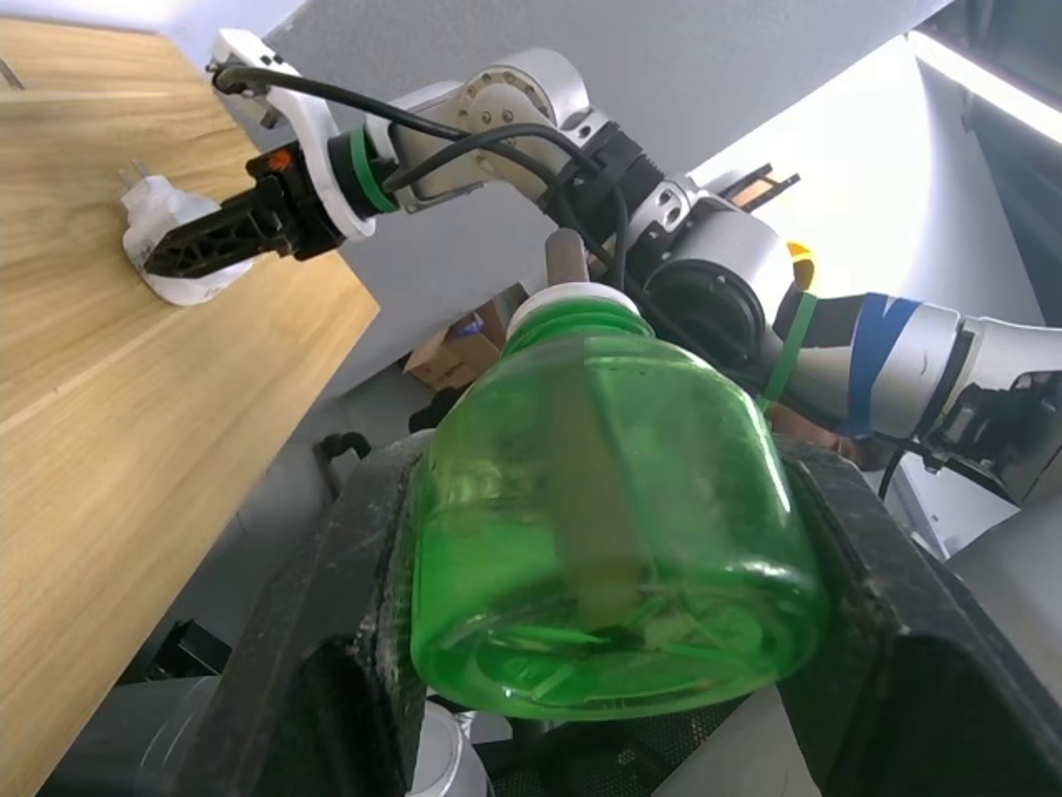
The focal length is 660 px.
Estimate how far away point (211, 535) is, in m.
0.323
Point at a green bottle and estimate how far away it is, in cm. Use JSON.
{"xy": [618, 563], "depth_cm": 5.8}
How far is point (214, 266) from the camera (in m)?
0.366
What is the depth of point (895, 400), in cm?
31.1
